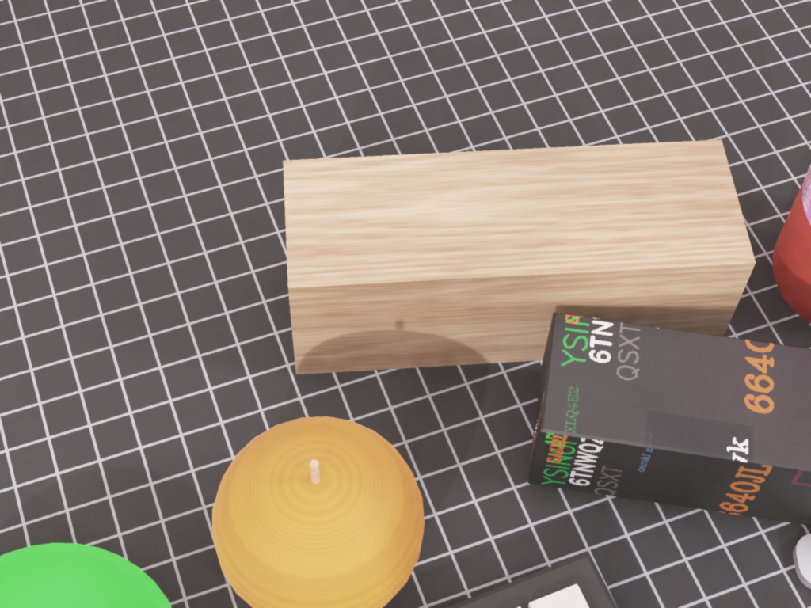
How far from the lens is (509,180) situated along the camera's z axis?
17.01 inches

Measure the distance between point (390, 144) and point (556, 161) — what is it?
9.3 cm

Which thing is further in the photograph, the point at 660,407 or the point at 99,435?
the point at 99,435

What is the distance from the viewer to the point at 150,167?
50.0cm

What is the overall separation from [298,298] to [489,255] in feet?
0.203

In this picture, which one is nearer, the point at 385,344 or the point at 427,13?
the point at 385,344

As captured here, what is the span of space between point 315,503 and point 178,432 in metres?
0.092

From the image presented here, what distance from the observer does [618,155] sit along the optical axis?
0.439 meters

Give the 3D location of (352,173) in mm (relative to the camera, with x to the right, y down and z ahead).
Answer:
(-17, -43, 432)

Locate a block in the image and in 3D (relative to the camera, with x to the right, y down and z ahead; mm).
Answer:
(505, 250), at (32, -17, 417)

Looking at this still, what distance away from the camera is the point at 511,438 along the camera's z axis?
17.34 inches

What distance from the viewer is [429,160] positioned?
436 mm

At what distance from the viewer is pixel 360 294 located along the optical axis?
16.26 inches

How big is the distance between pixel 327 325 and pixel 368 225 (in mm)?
36

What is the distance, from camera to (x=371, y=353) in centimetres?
44.4

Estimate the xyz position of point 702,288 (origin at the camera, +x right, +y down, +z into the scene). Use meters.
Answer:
(0.097, -0.005, 0.427)

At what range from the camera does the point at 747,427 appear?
402 millimetres
